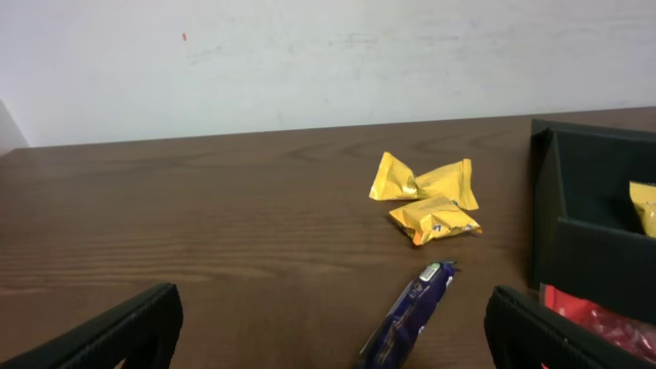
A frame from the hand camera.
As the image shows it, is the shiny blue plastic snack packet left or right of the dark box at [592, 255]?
left

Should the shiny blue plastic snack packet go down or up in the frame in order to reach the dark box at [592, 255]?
up

